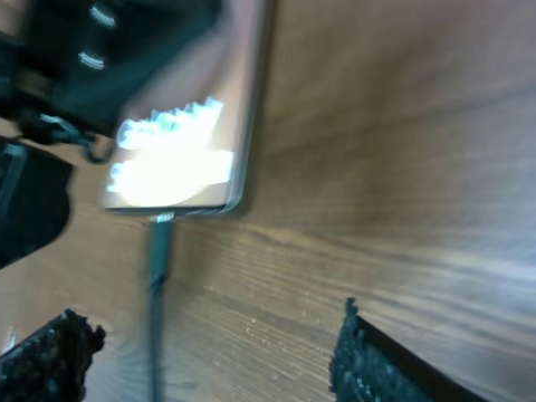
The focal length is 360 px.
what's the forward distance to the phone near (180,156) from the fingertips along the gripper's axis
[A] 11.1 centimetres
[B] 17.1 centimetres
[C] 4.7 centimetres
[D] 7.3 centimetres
C
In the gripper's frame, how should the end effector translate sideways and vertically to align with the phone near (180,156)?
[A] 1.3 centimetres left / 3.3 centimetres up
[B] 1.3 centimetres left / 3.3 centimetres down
A
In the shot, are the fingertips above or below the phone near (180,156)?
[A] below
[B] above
A
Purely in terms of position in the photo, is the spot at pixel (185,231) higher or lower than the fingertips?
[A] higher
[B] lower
A
